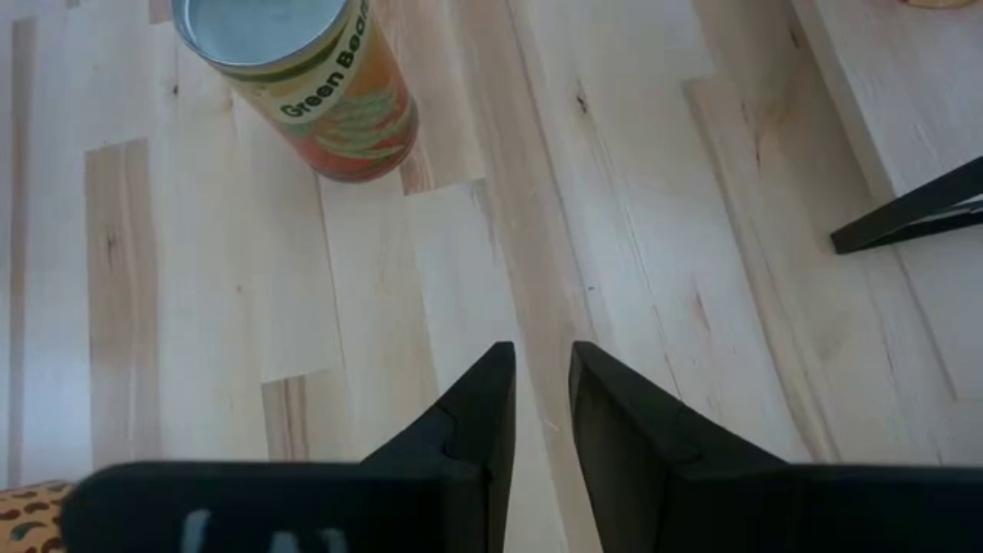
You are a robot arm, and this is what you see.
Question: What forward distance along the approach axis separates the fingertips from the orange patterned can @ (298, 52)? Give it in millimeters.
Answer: Along the tool axis, the orange patterned can @ (298, 52) sits beyond the tool tip by 91 mm.

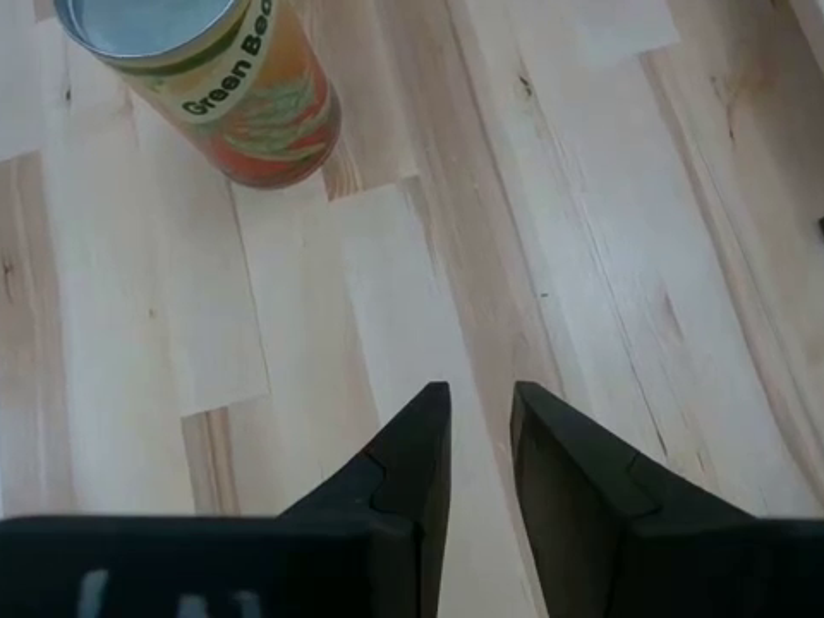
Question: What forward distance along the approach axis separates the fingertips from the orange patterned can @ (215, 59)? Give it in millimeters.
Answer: Along the tool axis, the orange patterned can @ (215, 59) sits beyond the tool tip by 97 mm.

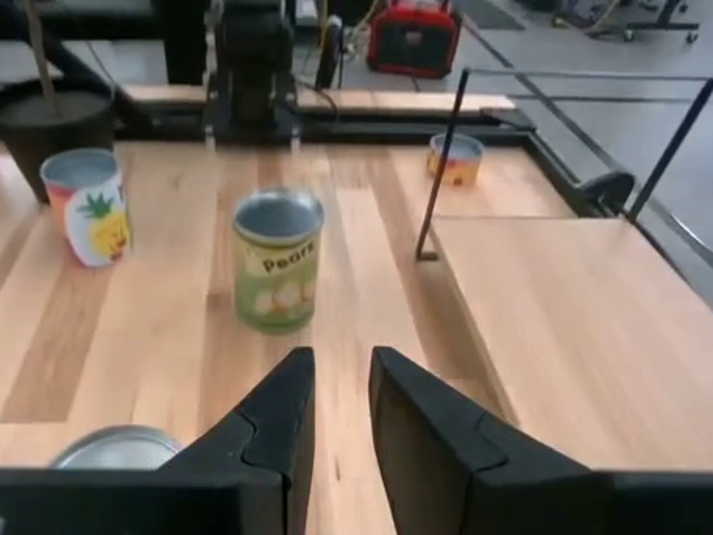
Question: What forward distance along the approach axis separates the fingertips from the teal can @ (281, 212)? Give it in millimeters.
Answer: Along the tool axis, the teal can @ (281, 212) sits beyond the tool tip by 276 mm.

